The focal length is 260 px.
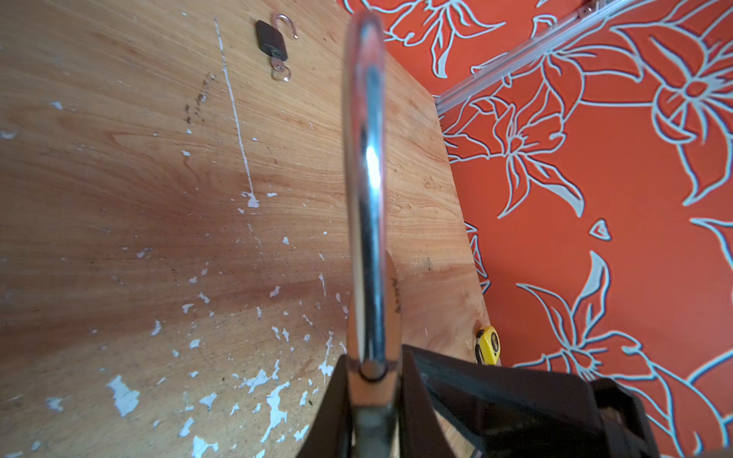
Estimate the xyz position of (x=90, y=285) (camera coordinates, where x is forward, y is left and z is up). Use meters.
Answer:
(0.142, 0.156, -0.034)

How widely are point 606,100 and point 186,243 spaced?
785 mm

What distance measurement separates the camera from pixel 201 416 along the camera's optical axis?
0.162m

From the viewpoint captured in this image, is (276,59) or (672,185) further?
(672,185)

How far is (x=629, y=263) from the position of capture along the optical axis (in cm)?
51.8

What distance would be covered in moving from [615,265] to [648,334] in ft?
0.422

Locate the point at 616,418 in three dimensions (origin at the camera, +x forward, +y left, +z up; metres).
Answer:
(0.112, -0.106, -0.081)

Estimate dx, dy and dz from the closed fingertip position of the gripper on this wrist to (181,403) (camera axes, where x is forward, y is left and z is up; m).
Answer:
(0.063, 0.116, -0.054)

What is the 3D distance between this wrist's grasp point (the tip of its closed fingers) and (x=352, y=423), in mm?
28

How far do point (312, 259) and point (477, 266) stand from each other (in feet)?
1.873

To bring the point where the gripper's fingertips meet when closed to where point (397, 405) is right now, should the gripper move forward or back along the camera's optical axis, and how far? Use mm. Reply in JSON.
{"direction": "back", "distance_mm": 26}

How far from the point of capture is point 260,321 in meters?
0.206

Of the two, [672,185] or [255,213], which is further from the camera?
[672,185]

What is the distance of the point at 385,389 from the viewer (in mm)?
67

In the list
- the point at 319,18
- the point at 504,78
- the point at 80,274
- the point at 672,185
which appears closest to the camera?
the point at 80,274

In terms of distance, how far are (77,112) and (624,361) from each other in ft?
2.746

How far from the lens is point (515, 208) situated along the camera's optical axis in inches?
25.82

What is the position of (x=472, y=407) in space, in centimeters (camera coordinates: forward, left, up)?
(13.2, -5.1, -9.0)

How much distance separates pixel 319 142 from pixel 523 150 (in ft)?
1.858

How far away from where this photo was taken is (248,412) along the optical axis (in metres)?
0.183

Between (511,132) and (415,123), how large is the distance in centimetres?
28.4

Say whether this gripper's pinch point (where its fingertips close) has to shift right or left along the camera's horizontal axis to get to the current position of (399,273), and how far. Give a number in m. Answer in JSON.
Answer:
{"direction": "right", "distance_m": 0.040}

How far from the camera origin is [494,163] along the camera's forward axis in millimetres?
695

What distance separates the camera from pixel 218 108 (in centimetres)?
22.7

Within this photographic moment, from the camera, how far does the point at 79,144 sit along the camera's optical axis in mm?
153

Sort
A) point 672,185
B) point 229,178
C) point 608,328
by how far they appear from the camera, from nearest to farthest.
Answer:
1. point 229,178
2. point 672,185
3. point 608,328

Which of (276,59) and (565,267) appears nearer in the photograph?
(276,59)
